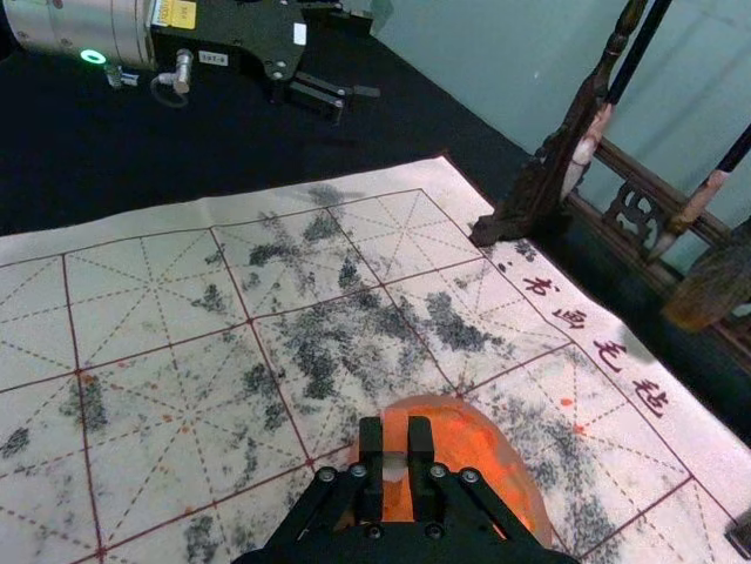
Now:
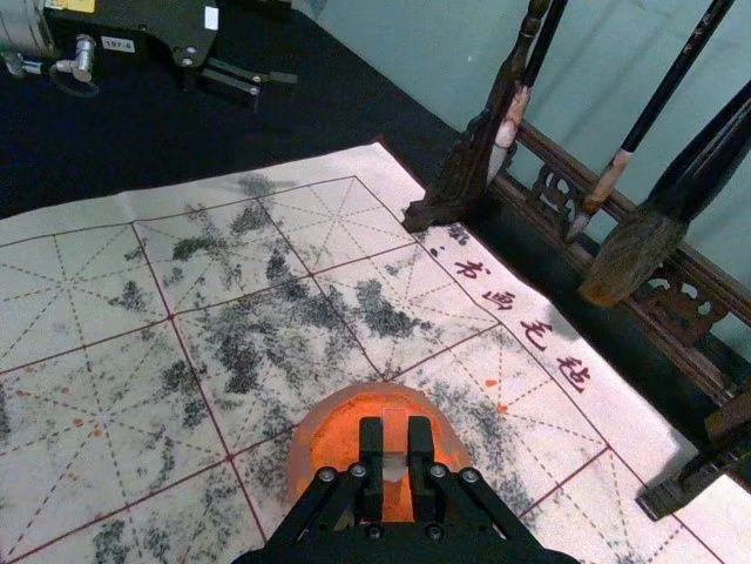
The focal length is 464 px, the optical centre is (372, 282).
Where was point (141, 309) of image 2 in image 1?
[222, 312]
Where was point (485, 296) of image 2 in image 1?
[555, 314]
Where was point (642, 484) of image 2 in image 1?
[731, 519]
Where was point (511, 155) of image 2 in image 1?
[584, 172]
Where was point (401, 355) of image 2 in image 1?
[474, 369]
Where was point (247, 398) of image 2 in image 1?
[324, 404]
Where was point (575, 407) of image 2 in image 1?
[654, 432]
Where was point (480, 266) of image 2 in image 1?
[549, 283]
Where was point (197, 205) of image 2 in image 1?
[270, 212]
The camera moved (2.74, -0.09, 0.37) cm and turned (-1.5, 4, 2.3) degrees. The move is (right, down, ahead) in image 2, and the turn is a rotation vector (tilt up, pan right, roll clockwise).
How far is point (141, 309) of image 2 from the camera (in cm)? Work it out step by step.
Same point in image 1: (222, 312)
Lens distortion: small
With the camera's turn undone = (222, 312) rotated by (1.5, -4, -2.3) degrees = (187, 307)
Disparity in x = 187 − 141 = 46 px
Pixels from centre = 187 − 372 = -185 px
Depth = (focal length × move right − pixels from centre × move ahead) / disparity = (464 × 2.74 − (-185) × 0.37) / 46 = (1271.36 − (-68.45)) / 46 = 1339.81 / 46 = 29.1 cm
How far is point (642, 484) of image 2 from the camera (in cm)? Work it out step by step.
Same point in image 1: (731, 519)
Lens distortion: small
With the camera's turn undone = (731, 519) rotated by (1.5, -4, -2.3) degrees = (686, 480)
Disparity in x = 686 − 642 = 44 px
Pixels from centre = 686 − 372 = 314 px
Depth = (focal length × move right − pixels from centre × move ahead) / disparity = (464 × 2.74 − 314 × 0.37) / 44 = (1271.36 − 116.18) / 44 = 1155.18 / 44 = 26.3 cm
